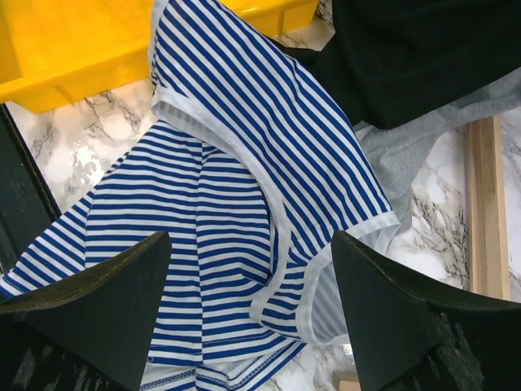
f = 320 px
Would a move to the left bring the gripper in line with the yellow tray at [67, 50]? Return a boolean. true
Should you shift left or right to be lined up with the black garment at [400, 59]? Right, judging by the image.
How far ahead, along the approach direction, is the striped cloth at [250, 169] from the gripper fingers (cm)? Still 13.6 cm.
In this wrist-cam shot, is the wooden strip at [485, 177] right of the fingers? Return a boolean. true
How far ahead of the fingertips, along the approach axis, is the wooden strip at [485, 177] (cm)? About 14.0 cm.
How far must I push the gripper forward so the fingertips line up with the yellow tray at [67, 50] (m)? 0.291 m forward.
